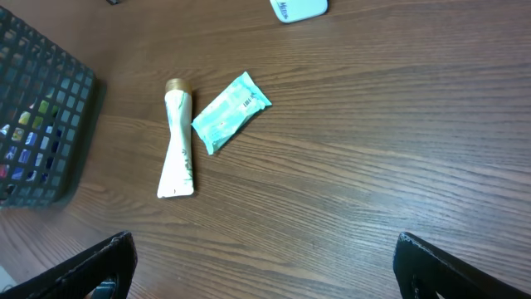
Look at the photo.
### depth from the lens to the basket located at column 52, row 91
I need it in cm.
58.0 centimeters.

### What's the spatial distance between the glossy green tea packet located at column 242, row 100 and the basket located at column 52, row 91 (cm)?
45.0 centimeters.

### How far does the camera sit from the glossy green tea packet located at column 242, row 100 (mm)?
438 millimeters.

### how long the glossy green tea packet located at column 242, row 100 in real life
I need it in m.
0.124 meters.

